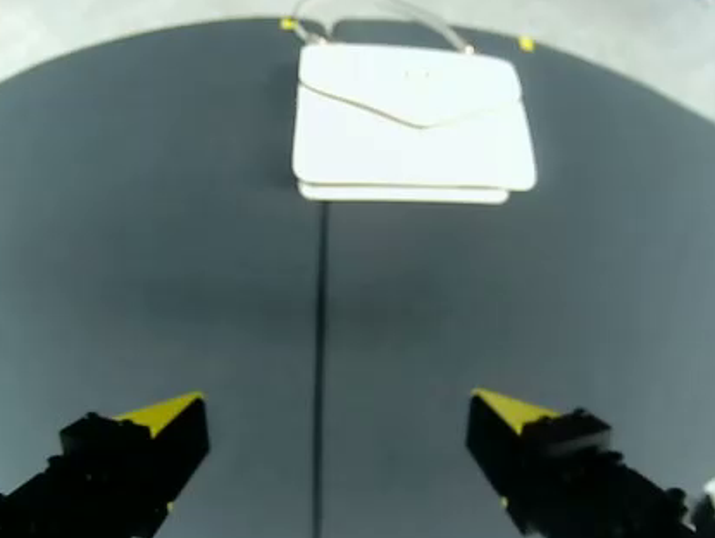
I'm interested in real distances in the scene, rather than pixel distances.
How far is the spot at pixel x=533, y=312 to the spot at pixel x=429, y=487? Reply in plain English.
Between the spot at pixel x=533, y=312 and the spot at pixel x=429, y=487, the distance is 0.213 m.

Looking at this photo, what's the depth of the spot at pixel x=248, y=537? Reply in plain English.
From the viewpoint of this photo, the spot at pixel x=248, y=537 is 0.328 m away.

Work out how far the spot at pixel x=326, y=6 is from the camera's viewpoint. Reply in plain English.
By my estimate, the spot at pixel x=326, y=6 is 0.317 m from the camera.

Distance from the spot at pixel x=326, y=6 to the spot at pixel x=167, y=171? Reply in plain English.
distance from the spot at pixel x=167, y=171 to the spot at pixel x=326, y=6 is roughly 0.241 m

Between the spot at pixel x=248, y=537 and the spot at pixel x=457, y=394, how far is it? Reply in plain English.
The 3D distance between the spot at pixel x=457, y=394 and the spot at pixel x=248, y=537 comes to 0.291 m.

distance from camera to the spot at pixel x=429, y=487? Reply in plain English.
The depth of the spot at pixel x=429, y=487 is 0.339 m.

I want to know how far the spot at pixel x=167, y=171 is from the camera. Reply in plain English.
The distance from the camera to the spot at pixel x=167, y=171 is 0.314 m.

